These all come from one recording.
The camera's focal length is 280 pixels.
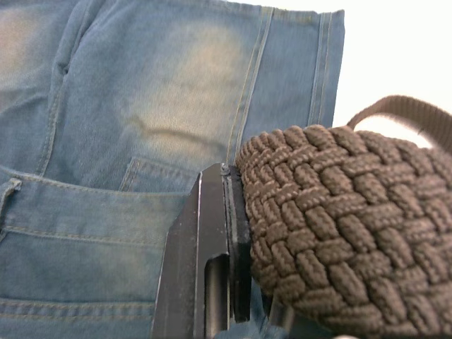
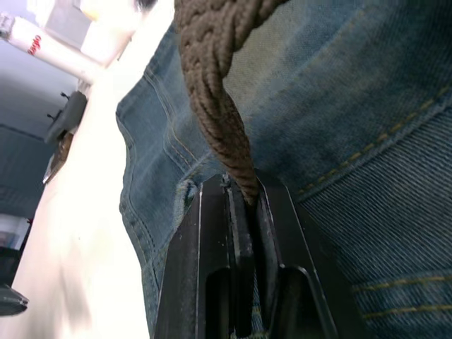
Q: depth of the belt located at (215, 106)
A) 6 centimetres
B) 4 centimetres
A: A
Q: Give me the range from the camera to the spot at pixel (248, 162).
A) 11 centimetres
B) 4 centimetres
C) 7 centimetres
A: C
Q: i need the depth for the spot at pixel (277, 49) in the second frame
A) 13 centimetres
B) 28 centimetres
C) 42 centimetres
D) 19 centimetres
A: A
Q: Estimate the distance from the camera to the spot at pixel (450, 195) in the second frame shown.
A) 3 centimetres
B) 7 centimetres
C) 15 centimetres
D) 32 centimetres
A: B
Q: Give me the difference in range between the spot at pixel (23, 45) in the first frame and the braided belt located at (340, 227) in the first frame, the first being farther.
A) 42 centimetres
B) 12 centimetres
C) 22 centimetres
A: C
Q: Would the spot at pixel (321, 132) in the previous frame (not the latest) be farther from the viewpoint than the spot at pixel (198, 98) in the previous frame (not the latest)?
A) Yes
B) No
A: B
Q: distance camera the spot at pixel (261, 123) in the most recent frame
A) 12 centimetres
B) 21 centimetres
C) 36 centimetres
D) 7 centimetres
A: A
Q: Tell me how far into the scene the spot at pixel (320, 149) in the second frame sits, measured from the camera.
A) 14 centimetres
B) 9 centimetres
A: B
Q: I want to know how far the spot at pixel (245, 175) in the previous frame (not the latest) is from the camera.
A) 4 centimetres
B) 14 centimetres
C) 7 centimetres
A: C
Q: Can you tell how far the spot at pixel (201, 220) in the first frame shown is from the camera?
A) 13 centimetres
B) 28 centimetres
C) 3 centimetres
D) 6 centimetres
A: D
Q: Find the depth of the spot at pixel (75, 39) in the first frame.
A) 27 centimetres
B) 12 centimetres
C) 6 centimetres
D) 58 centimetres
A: A
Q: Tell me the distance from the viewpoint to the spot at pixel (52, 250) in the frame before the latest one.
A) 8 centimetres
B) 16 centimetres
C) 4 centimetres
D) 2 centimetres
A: B
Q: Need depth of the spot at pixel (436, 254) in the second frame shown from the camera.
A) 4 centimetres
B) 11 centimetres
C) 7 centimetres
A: C
